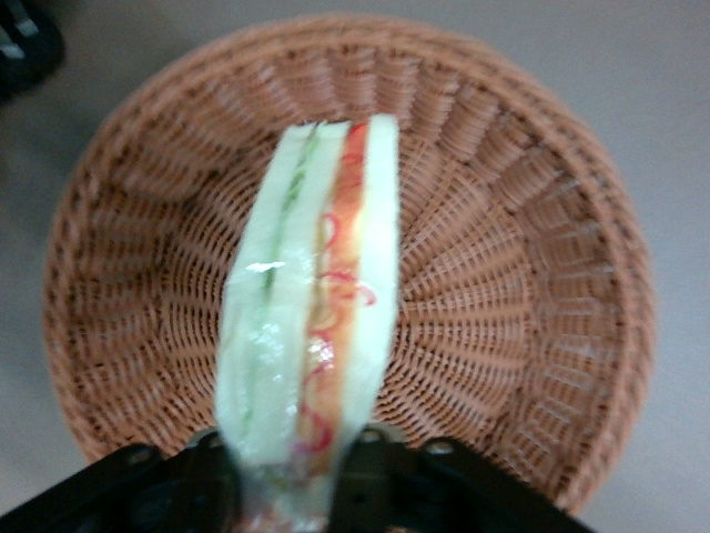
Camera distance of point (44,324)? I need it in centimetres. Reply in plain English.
The range from the camera to point (44,324) is 21.1 cm.
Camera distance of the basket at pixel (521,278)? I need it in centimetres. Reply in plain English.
The range from the camera to the basket at pixel (521,278) is 23.5 cm.
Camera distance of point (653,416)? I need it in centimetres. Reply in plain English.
The range from the camera to point (653,416) is 26.0 cm.
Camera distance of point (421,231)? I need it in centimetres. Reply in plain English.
The range from the camera to point (421,231) is 23.4 cm.
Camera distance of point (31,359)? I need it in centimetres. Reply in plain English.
The range from the camera to point (31,359) is 27.8 cm.
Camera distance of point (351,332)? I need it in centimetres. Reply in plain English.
The range from the camera to point (351,332) is 12.1 cm.
